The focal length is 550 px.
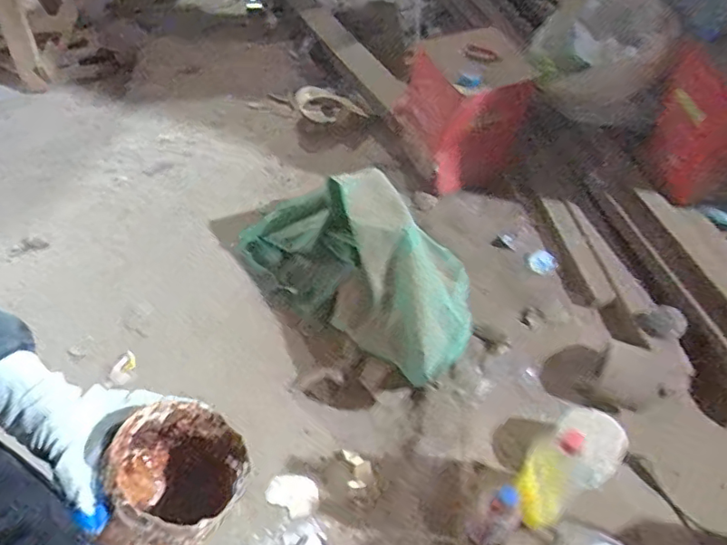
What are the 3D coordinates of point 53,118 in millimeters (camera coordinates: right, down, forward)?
(-1022, -510, 1799)

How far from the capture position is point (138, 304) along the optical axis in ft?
4.45

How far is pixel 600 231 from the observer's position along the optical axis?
51.25 inches

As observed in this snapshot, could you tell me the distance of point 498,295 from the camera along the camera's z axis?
52.30 inches

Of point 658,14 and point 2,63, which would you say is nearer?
point 658,14

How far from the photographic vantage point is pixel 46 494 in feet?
1.47

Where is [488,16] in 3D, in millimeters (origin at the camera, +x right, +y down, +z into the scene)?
(465, -955, 2033)

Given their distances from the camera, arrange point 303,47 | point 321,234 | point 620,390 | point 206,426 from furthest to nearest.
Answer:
point 303,47 > point 321,234 > point 620,390 > point 206,426

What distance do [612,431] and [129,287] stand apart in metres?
1.15

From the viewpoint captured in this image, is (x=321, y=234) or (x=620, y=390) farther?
(x=321, y=234)

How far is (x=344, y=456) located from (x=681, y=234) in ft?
2.82

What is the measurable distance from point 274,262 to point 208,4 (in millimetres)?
1642

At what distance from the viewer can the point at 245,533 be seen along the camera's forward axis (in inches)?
40.50

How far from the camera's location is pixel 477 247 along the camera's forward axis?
1415 mm

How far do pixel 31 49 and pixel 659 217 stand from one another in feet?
6.41

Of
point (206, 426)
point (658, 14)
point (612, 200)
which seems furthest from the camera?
point (612, 200)

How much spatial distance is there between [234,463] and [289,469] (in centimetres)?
79.6

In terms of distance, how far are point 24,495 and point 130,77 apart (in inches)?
74.02

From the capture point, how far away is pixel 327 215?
56.20 inches

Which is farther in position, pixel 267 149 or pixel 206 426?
pixel 267 149

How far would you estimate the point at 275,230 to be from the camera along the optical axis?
1.47 metres

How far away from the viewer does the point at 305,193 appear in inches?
61.17

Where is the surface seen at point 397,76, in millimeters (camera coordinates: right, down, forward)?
(107, -617, 1715)
